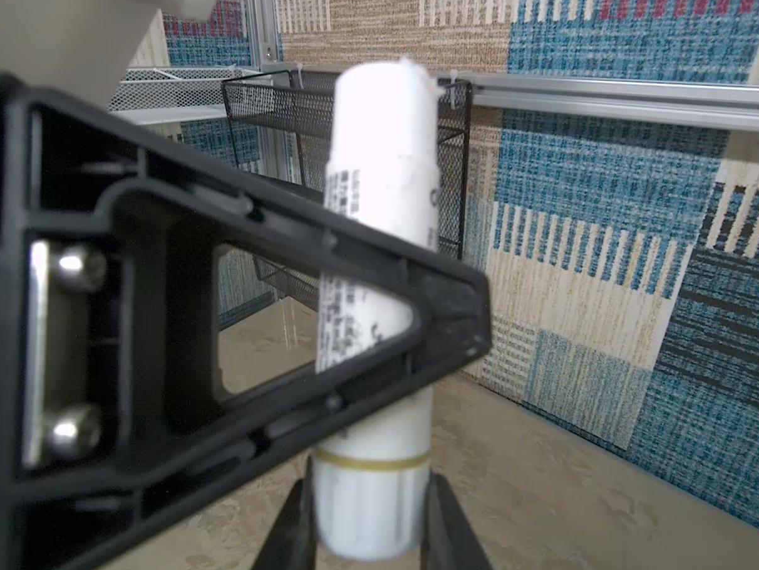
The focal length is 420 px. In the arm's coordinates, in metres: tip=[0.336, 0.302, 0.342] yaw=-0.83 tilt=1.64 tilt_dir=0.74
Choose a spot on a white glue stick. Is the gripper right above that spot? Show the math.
White glue stick: at (383, 154)
Where the gripper would land: (365, 506)
Offset right in the image ~ 0.004 m
Offset up in the image ~ 0.016 m
Image right, in the arm's axes = (cos(yaw), sin(yaw)) = (cos(-0.83), sin(-0.83)) = (0.675, -0.738)
Image up, in the arm's axes = (-sin(yaw), cos(yaw)) = (0.738, 0.675)
Move = offset right * image right + offset up * image up = 0.004 * (0.675, -0.738) + 0.016 * (0.738, 0.675) = (0.015, 0.008) m
New position = tip + move = (0.336, 0.302) + (0.015, 0.008) = (0.351, 0.310) m
Distance to move = sqrt(0.015**2 + 0.008**2) = 0.017 m
Lined up (within 0.02 m)? 0.017 < 0.02, so yes
